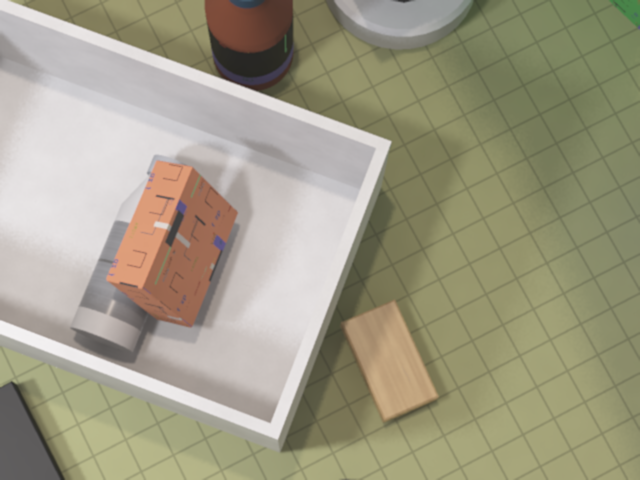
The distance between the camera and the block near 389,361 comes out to 1.010 meters.
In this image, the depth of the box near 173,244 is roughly 0.960 meters.
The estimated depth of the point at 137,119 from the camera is 1.061 meters.
